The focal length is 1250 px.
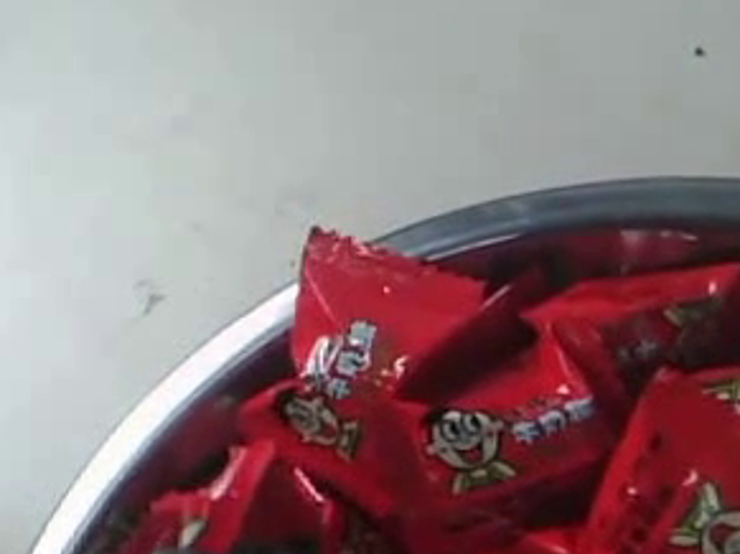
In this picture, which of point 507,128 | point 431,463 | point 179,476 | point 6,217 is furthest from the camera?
point 6,217

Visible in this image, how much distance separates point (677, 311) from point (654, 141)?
0.055 m

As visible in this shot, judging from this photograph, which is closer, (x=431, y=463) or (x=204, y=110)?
(x=431, y=463)

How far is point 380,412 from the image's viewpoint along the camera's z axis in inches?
8.09

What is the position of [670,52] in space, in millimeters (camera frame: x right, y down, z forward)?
(60, -45, 263)

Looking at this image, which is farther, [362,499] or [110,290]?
[110,290]

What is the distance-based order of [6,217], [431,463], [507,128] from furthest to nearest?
[6,217] > [507,128] > [431,463]

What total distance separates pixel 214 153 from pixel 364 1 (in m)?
0.048

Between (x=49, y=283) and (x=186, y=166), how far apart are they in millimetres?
41

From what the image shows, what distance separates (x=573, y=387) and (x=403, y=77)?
0.312ft

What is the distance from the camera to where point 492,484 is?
20.4cm

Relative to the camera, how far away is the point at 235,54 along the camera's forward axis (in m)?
0.288

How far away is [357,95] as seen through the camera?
27.7 cm

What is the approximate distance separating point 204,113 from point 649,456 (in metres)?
0.136

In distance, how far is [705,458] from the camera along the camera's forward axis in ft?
0.638

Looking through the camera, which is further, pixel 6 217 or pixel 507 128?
pixel 6 217

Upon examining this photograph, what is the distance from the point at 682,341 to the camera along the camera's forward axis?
21.5 cm

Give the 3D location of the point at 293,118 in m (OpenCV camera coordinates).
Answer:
(-0.017, -0.035, 0.279)

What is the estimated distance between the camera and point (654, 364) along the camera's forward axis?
21.6 cm

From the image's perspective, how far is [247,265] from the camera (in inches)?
10.60

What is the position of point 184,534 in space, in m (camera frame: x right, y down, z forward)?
(-0.033, 0.046, 0.218)

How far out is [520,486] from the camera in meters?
0.205

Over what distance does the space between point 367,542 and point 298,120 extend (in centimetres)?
10.2
